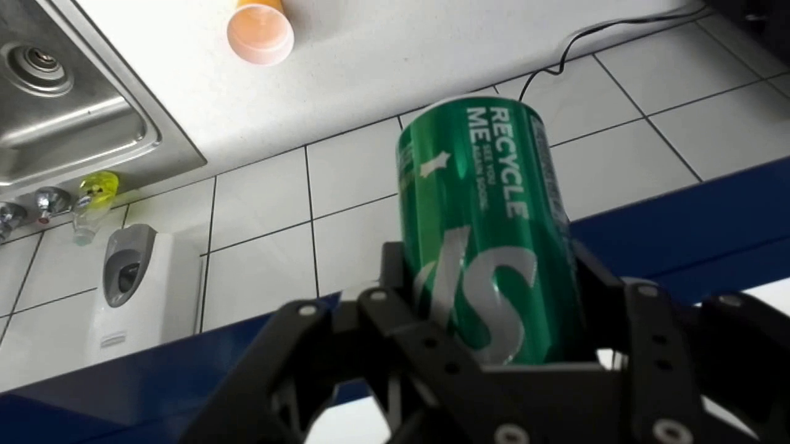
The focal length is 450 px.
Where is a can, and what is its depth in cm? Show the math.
Location: (474, 184)
Endpoints: (405, 250), (568, 220)
Apparent size = √((568 − 405)² + (250 − 220)²) = 166 px
Real size ≈ 5.2 cm
Distance = focal length × real size ÷ apparent size = 450 × 5.2 ÷ 166 = 14.1 cm
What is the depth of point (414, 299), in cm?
13.6
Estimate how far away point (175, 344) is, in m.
0.312
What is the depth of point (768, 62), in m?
0.783
